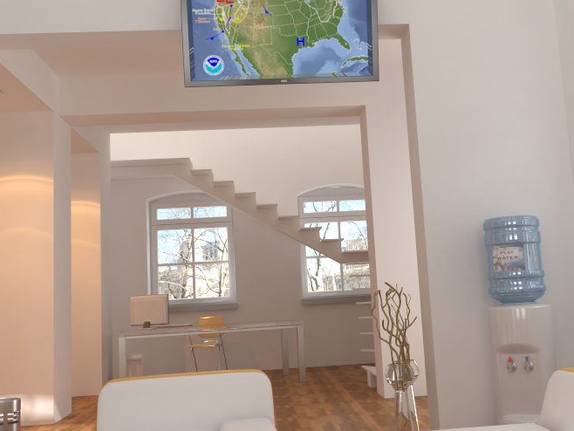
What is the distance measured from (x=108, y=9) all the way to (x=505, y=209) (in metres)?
3.20

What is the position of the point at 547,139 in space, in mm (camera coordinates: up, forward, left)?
(558, 5566, -1908)

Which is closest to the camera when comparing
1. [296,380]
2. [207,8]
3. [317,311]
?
[207,8]

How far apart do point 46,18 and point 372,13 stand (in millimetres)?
2325

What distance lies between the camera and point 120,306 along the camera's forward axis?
11.7 meters

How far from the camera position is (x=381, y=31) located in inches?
228

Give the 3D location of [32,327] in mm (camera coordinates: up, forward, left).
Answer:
(-1054, 7521, 2401)

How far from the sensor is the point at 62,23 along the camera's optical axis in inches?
218

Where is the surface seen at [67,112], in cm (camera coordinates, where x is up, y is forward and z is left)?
(106, 795, 223)

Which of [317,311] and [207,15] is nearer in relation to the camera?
[207,15]

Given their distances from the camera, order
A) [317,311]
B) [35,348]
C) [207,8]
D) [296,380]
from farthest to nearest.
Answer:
1. [317,311]
2. [296,380]
3. [35,348]
4. [207,8]

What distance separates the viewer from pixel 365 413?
6.84m

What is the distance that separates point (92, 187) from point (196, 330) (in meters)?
2.25

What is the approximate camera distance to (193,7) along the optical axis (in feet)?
17.6

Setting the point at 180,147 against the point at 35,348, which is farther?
the point at 180,147

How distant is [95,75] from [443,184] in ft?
13.5

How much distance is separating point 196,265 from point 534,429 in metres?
10.9

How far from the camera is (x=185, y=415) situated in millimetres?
4132

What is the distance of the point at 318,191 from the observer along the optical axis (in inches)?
484

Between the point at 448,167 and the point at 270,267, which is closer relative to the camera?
the point at 448,167

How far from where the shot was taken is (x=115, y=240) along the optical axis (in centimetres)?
1177

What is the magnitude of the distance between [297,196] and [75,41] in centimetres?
650

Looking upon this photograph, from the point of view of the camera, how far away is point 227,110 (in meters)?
8.03
